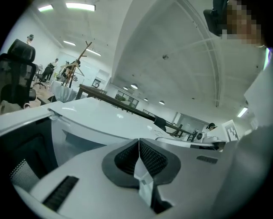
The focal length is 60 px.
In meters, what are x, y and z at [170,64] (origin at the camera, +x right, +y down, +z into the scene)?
(1.261, -1.700, 2.054)

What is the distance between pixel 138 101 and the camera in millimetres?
5594

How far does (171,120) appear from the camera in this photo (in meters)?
5.51

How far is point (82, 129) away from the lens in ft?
0.28

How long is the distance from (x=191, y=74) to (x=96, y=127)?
317.7 centimetres

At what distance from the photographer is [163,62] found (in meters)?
2.09

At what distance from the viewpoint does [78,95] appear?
629 mm

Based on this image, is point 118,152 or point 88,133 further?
point 88,133

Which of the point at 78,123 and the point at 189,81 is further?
the point at 189,81

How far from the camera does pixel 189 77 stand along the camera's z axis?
213.3cm

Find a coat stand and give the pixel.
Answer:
(77,64)

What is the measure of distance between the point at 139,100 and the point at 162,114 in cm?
248.5

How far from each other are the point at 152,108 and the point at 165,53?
4527mm

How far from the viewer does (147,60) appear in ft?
7.73

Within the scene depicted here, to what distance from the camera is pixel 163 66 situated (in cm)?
234.3

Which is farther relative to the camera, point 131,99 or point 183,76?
point 131,99

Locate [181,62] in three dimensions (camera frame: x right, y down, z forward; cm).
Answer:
(154.4, -159.8, 171.3)

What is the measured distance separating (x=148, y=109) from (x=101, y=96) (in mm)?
5201
